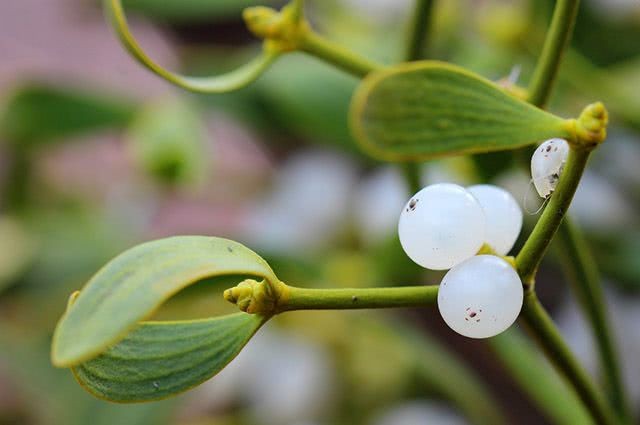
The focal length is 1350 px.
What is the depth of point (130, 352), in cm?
14.2
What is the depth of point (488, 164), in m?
0.205
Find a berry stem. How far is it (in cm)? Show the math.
Location: (354, 297)
Opposite edges: (278, 301), (436, 295)
Apparent size = sqrt((436 - 278)^2 + (301 - 295)^2) = 158 px
Actual size: about 1.6 cm
Distance from the camera = focal length * actual size / apparent size = 1350 * 1.6 / 158 = 13.7 cm
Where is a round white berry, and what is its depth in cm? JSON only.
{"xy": [441, 226], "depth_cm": 14.1}
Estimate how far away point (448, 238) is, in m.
0.141
